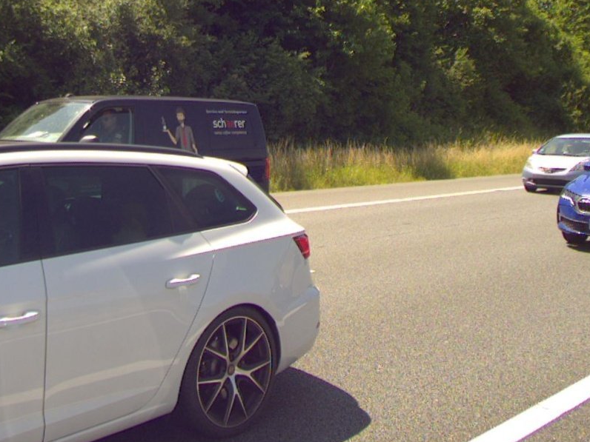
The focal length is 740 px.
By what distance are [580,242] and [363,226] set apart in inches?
118

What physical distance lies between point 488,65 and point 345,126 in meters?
13.6

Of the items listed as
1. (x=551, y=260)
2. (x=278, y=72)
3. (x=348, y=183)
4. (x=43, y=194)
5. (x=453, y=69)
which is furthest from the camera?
(x=453, y=69)

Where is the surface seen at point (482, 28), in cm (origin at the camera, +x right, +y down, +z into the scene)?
(977, -981, 3976)

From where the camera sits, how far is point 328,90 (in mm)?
27717

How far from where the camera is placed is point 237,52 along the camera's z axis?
24328 mm

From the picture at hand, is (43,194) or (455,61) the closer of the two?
(43,194)

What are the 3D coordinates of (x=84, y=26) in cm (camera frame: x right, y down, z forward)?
(-549, -487, 1834)

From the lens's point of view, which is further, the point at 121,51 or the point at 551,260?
the point at 121,51

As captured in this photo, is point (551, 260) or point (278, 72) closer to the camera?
point (551, 260)

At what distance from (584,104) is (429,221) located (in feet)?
115

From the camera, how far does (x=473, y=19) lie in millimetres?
40829

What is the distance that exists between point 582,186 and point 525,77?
121 feet

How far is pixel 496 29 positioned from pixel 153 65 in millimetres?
25014

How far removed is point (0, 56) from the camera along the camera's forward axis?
15.8 m

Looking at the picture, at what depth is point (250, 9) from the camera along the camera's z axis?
2582cm

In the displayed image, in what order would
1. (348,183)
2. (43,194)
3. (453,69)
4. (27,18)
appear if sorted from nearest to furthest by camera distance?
1. (43,194)
2. (27,18)
3. (348,183)
4. (453,69)

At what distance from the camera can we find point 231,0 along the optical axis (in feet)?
88.7

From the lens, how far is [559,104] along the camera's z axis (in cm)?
4321

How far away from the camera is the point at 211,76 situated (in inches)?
920

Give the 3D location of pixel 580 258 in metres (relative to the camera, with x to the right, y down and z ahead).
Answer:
(3.41, 0.39, 9.66)

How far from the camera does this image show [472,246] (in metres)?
10.2

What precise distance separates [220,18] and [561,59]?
3058 cm
